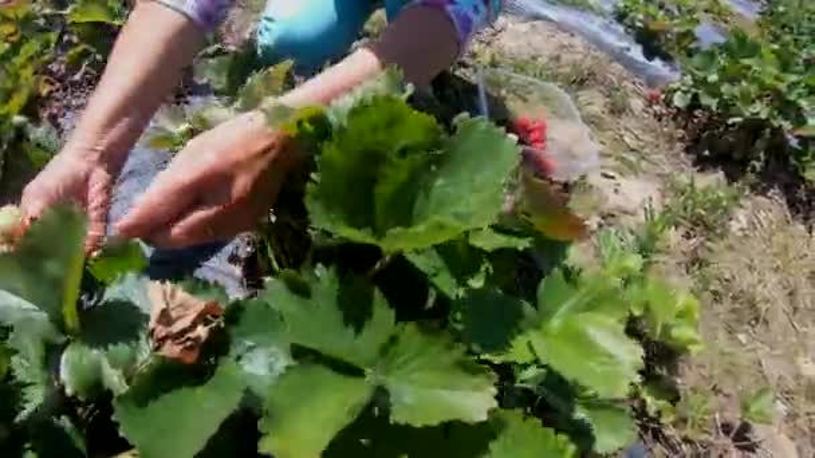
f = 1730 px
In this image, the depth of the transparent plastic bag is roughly 6.7ft.
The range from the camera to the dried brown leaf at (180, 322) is 3.7ft.
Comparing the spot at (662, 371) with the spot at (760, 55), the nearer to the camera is the spot at (662, 371).
